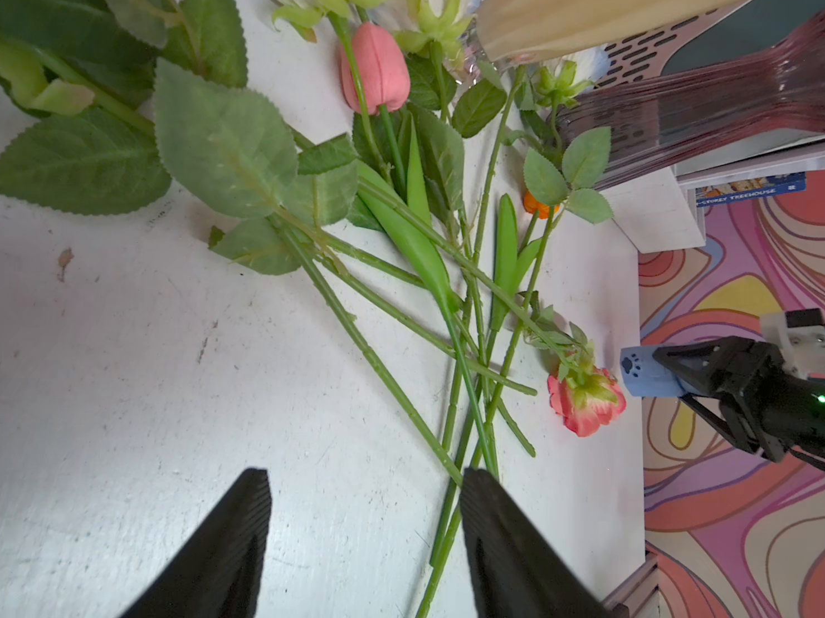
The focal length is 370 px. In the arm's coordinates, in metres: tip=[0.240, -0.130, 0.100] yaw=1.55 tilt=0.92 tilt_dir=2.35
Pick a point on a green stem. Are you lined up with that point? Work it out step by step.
Green stem: at (284, 232)
Going straight down, the gripper lands at: (221, 427)
Gap right in the picture: about 0.007 m
Gap up in the picture: about 0.075 m
Picture right, in the arm's axes = (cos(yaw), sin(yaw)) = (cos(1.55), sin(1.55)) = (0.021, 1.000)
Picture up, in the arm's axes = (-sin(yaw), cos(yaw)) = (-1.000, 0.021)
Move = gap right * picture right + gap up * picture up = 0.007 * (0.021, 1.000) + 0.075 * (-1.000, 0.021) = (-0.075, 0.009) m
Goal = tip + move = (0.240, -0.130) + (-0.075, 0.009) = (0.165, -0.121) m
Distance to move = sqrt((-0.075)^2 + 0.009^2) = 0.076 m
Lined up (within 0.02 m)? 0.076 >= 0.02, so no
